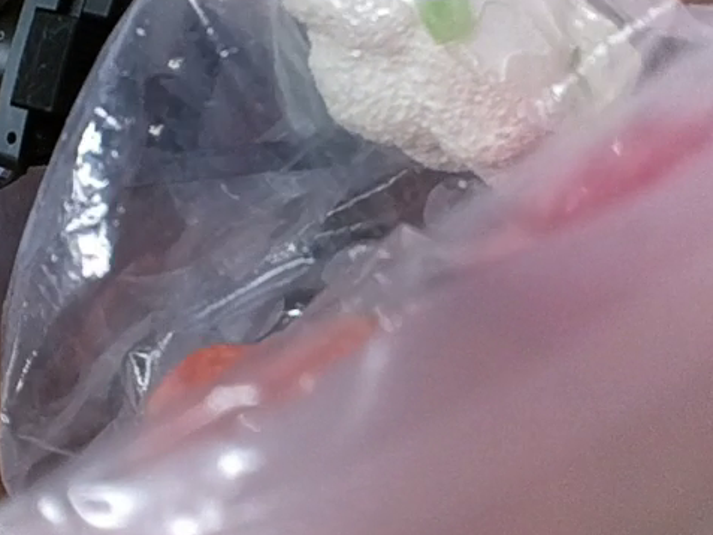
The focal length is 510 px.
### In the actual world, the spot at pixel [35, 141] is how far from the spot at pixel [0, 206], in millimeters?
Roughly 334 mm.

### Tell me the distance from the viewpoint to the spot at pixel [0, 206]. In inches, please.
It's roughly 14.5 in from the lens.

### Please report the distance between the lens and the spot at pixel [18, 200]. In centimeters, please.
Looks like 35.2 cm.

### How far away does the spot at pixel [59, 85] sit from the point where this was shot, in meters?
That's 0.114 m.

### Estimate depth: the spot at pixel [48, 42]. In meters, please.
Approximately 0.109 m.

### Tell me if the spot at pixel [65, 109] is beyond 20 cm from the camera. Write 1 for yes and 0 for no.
0

